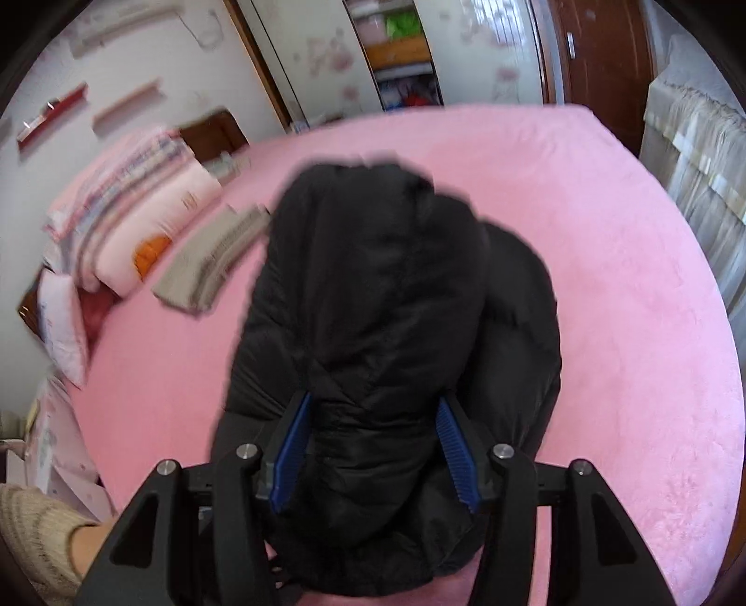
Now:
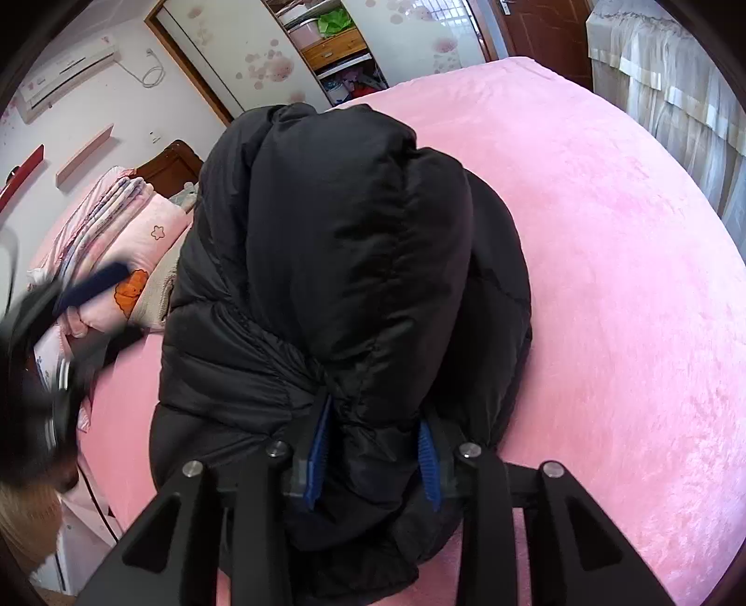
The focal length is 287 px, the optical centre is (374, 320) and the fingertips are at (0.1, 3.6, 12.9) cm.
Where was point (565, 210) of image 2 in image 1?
[609, 302]
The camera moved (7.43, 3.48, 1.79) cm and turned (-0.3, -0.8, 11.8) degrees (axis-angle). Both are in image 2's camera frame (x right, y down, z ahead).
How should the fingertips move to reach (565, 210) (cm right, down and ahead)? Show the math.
In image 1: (609, 302)
Lens distortion: too large to triangulate
Estimated depth ≈ 23.1 cm
Right of the camera ≈ 19.6 cm
Down from the camera ≈ -11.3 cm
From the fingertips = (right, down, depth) - fingertips = (19.6, -11.3, 23.1) - (0.1, 3.6, 12.9) = (19.5, -14.9, 10.2) cm
Between the fingers? no
